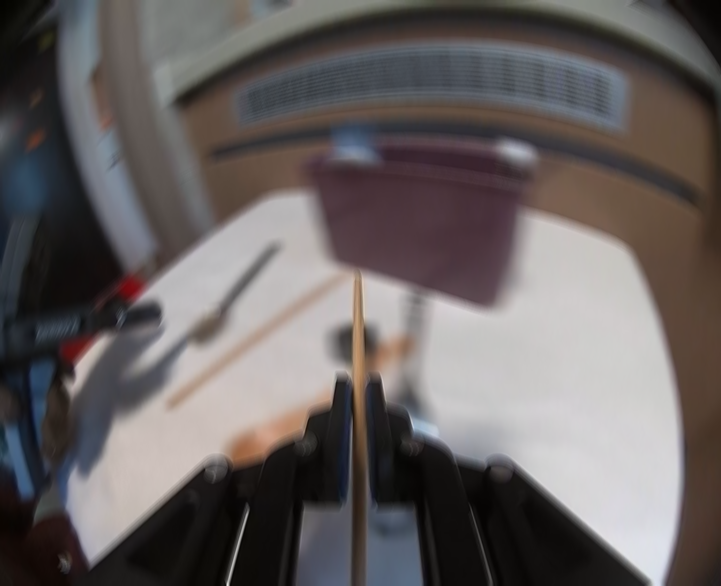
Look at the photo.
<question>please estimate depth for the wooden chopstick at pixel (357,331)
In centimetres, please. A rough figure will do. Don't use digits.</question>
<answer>Fifteen centimetres.</answer>
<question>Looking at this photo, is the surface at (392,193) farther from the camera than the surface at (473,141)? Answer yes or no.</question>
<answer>No.</answer>
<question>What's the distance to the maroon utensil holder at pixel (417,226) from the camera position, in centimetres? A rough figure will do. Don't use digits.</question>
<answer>Twenty centimetres.</answer>
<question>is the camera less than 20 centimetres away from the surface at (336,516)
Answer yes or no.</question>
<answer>Yes.</answer>
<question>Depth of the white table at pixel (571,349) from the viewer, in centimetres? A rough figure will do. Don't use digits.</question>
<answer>Seventeen centimetres.</answer>
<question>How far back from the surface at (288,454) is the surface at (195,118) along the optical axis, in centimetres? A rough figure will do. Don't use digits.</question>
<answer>Forty centimetres.</answer>
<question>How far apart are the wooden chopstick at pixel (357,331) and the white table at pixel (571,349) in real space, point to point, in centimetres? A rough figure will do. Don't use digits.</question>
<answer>Sixteen centimetres.</answer>
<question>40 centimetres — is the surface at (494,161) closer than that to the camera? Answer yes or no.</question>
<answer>Yes.</answer>
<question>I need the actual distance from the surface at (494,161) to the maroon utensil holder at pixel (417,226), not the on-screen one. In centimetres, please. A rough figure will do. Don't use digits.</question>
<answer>Nine centimetres.</answer>
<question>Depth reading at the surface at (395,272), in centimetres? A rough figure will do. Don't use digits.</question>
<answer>Twenty-five centimetres.</answer>
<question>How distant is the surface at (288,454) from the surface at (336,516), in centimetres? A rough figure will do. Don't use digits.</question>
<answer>Eight centimetres.</answer>
